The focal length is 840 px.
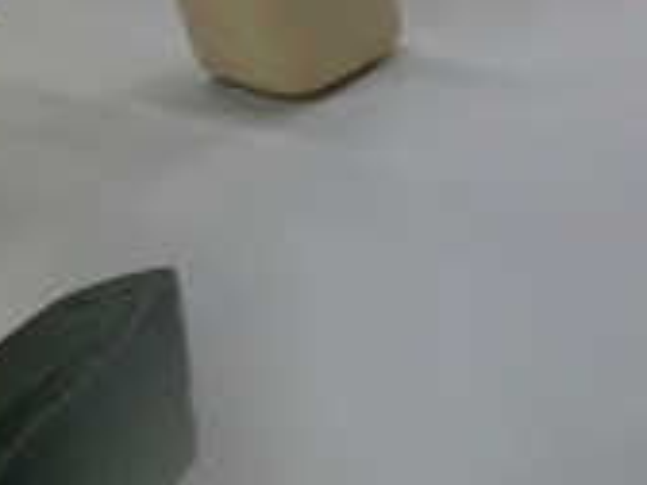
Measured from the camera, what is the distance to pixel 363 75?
0.40 metres

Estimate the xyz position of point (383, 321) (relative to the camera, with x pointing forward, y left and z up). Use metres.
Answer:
(0.248, -0.018, -0.023)

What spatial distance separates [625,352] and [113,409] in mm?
166

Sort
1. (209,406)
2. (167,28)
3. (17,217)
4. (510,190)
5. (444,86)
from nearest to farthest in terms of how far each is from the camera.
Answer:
(209,406)
(510,190)
(17,217)
(444,86)
(167,28)

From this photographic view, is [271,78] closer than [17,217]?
No

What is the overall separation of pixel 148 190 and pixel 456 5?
21.1cm

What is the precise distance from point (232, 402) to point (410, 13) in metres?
0.29

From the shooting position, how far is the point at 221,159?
1.171ft

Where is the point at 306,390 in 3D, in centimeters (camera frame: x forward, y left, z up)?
(23.1, 0.4, -4.0)

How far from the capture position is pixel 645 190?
0.27 m

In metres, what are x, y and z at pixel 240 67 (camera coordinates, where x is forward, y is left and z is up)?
(0.397, 0.035, 0.079)

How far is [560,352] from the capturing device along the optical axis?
0.720ft

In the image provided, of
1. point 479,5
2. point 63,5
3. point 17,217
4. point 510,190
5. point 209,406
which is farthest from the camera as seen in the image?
point 63,5

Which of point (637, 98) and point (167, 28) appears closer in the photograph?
point (637, 98)

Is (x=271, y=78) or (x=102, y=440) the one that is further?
(x=271, y=78)

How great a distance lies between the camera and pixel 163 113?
0.41 metres

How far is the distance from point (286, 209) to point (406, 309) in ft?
0.26

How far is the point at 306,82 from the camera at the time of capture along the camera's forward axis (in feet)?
1.25

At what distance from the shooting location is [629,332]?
218 millimetres

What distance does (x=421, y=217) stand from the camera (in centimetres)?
29.0

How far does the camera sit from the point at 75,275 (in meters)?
0.31

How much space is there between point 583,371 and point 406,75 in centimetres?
21.6
